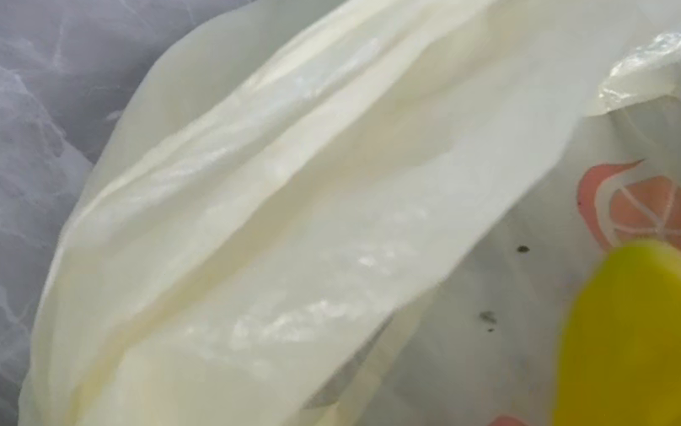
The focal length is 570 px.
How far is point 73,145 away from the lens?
0.165 metres

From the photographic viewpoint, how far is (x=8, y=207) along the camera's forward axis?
14.6 centimetres

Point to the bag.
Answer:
[288,191]

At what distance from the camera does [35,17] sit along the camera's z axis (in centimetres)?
17.5

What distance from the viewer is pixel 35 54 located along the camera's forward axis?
0.169 meters
